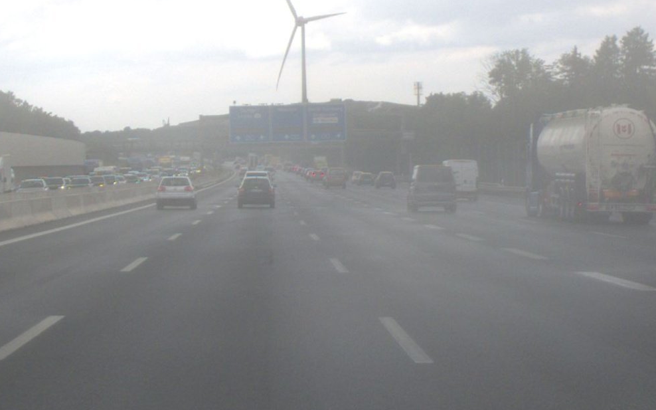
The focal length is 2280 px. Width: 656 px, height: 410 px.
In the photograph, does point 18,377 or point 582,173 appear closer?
point 18,377

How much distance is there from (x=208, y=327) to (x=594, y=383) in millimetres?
7041

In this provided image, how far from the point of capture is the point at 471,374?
57.9ft

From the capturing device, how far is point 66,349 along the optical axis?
2006cm

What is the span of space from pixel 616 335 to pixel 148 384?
277 inches

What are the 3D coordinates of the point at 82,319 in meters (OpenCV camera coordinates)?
(-2.64, 1.22, 24.36)

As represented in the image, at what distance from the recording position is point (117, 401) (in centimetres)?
1561

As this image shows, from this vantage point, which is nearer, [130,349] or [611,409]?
[611,409]

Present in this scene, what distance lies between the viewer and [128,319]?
24.8 m

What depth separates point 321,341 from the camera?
21.4 metres

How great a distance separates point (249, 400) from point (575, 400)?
7.45 feet

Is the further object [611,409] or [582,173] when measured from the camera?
[582,173]

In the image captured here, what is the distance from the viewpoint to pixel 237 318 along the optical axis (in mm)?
25019

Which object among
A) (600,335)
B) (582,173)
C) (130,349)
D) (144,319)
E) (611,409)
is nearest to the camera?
(611,409)

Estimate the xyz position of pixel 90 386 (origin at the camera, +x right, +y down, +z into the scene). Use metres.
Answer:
(-1.74, 1.33, 16.72)

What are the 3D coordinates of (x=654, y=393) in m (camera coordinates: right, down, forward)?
(2.36, 1.36, 16.53)

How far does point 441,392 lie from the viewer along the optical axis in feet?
54.9

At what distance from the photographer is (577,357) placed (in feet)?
64.5

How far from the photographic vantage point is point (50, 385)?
16713 millimetres

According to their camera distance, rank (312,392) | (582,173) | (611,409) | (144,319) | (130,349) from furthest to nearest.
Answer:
(582,173) > (144,319) > (130,349) > (312,392) > (611,409)

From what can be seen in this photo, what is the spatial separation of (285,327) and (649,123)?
161ft

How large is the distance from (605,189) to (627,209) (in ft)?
7.96

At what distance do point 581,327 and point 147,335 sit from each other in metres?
4.81
